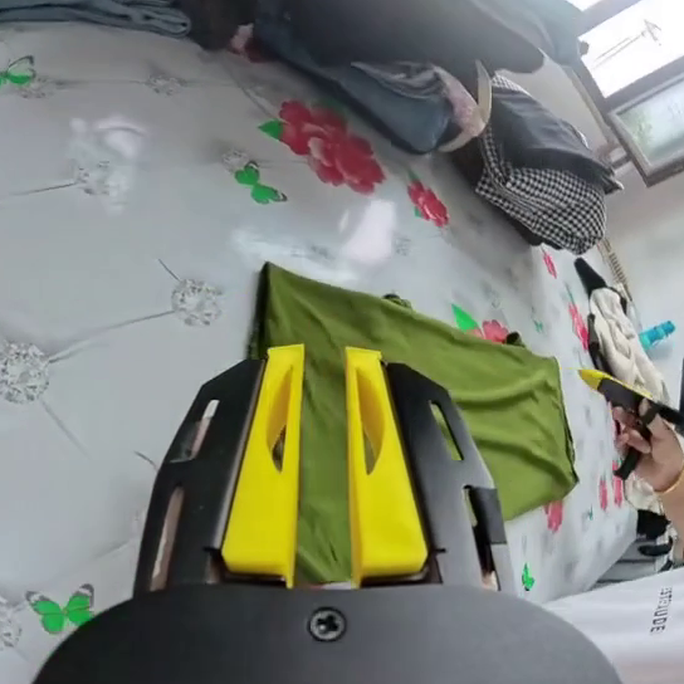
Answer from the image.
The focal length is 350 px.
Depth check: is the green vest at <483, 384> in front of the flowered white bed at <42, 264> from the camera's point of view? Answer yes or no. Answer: no
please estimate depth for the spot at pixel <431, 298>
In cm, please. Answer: 43.3 cm
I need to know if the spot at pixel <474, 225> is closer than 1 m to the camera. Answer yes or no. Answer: yes
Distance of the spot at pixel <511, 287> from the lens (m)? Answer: 0.612 m
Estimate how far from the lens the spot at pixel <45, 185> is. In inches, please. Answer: 7.7 in
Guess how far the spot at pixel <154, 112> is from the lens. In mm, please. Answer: 272 mm
